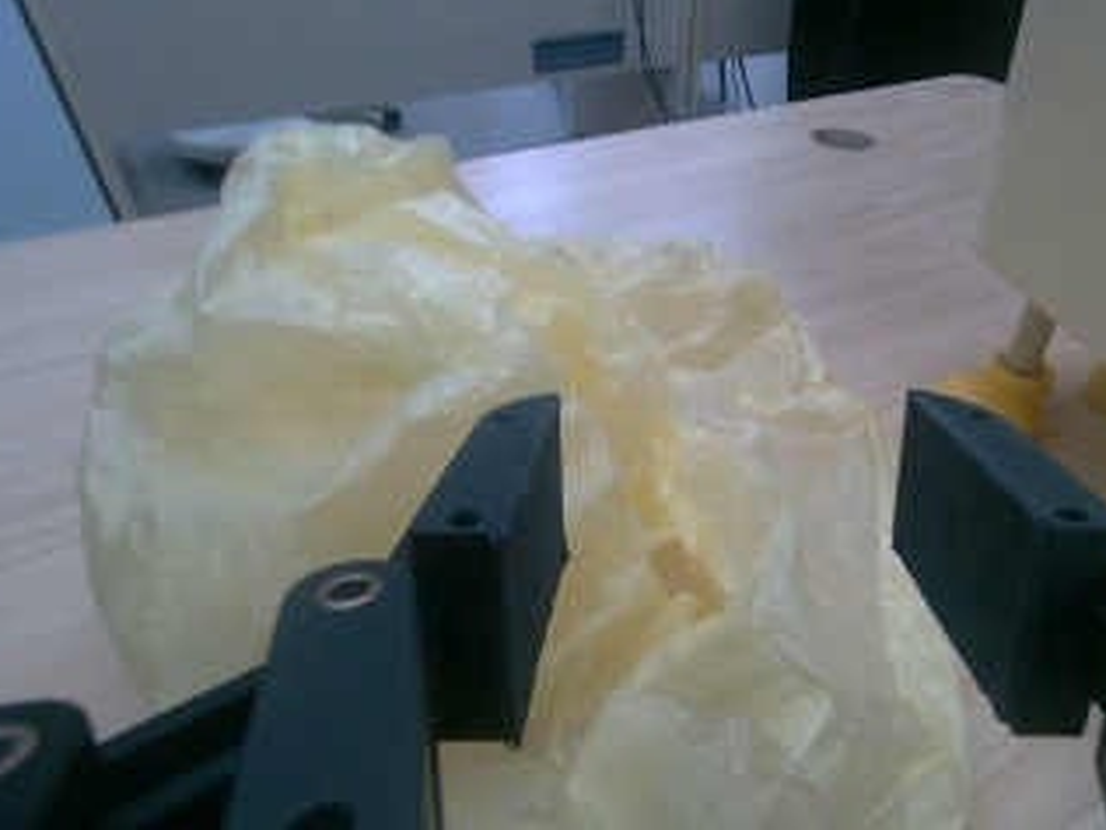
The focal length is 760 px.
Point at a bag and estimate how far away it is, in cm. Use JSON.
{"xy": [439, 372], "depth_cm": 12.8}
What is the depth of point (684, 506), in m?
0.193
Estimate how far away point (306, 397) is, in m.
0.134
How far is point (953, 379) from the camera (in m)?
0.307
